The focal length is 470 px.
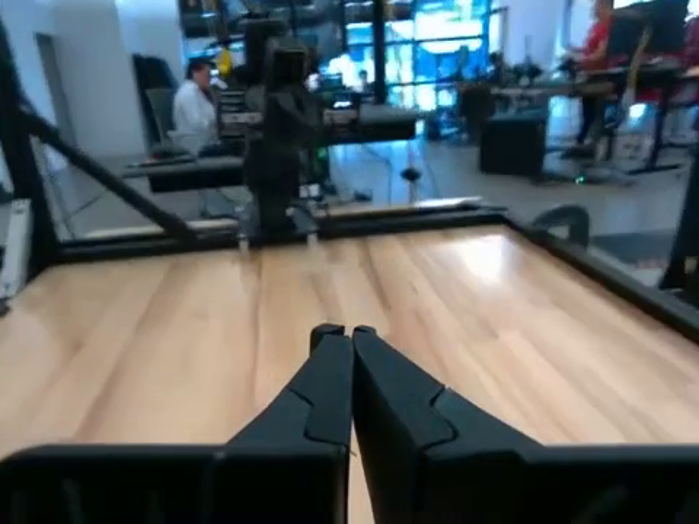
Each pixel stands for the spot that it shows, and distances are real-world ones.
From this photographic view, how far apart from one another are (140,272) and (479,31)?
4466mm

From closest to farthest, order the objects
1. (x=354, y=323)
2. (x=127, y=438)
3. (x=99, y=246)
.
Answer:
(x=127, y=438), (x=354, y=323), (x=99, y=246)

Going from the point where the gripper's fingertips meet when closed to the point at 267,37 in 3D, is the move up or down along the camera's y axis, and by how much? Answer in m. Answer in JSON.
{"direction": "up", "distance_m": 0.302}

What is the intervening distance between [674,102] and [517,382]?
463.9 centimetres

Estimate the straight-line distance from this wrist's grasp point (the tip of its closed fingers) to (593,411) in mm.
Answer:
326

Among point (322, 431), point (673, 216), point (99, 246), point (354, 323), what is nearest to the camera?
point (322, 431)

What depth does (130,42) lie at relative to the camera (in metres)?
4.147

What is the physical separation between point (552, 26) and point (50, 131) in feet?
15.430

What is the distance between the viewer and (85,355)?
1.486 feet

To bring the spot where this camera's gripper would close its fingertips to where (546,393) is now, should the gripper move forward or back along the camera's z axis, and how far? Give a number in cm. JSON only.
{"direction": "forward", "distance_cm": 27.4}

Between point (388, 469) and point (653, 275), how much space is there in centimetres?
281.3

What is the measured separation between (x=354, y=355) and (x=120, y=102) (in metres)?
4.980

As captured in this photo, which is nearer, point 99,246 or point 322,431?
point 322,431

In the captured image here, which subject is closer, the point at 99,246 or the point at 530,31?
the point at 99,246

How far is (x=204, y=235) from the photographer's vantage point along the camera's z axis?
736mm

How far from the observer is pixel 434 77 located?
14.469ft

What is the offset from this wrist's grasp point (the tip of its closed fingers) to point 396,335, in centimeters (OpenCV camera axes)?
(4.4, 5.4, 36.2)

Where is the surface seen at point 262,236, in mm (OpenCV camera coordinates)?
(-136, -39, 726)

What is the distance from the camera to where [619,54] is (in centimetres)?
384.0

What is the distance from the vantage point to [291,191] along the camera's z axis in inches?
28.61

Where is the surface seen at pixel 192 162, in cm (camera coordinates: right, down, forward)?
(-39.7, -25.2, 116.7)

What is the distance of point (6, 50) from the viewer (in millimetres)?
607

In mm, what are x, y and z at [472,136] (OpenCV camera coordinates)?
(1167, -1206, 4628)

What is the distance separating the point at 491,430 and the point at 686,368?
1.434 ft

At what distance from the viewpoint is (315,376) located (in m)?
0.079

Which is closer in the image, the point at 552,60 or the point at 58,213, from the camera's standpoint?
the point at 58,213

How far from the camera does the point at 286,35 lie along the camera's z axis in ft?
1.956
